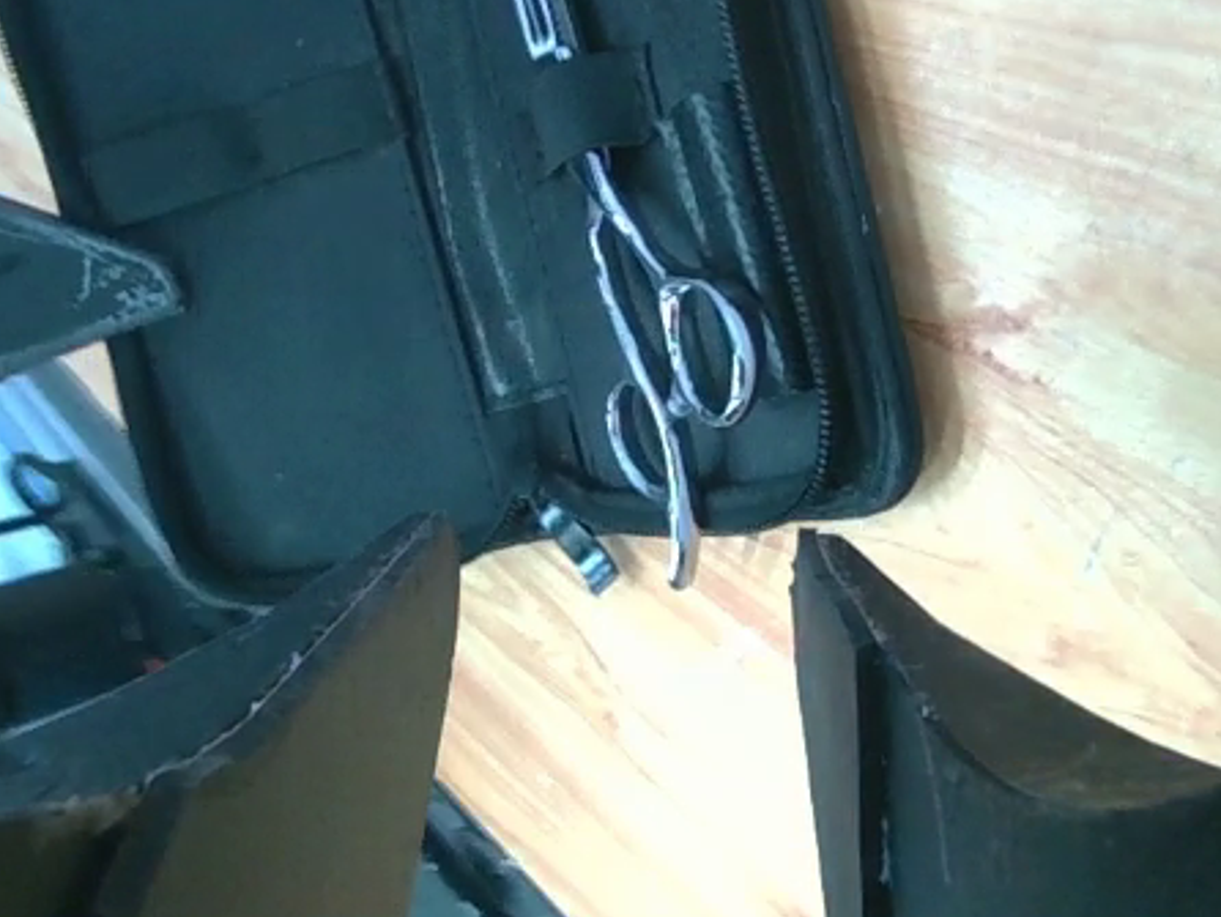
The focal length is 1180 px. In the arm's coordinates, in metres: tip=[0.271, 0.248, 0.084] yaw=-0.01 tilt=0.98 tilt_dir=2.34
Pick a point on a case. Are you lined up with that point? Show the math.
Case: at (231, 277)
Going straight down, the gripper lands at: (923, 444)
Gap right in the picture ≈ -0.173 m
Gap up in the picture ≈ 0.016 m
Picture right, in the arm's axes = (cos(yaw), sin(yaw)) = (cos(-0.01), sin(-0.01)) = (1.000, -0.010)
Picture up, in the arm's axes = (-sin(yaw), cos(yaw)) = (0.010, 1.000)
Move = gap right · picture right + gap up · picture up = -0.173 · (1.000, -0.010) + 0.016 · (0.010, 1.000) = (-0.173, 0.018) m
New position = tip + move = (0.271, 0.248) + (-0.173, 0.018) = (0.098, 0.266) m
Distance to move = √((-0.173)² + 0.018²) = 0.174 m
Lined up (within 0.02 m)? 0.174 ≥ 0.02, so no
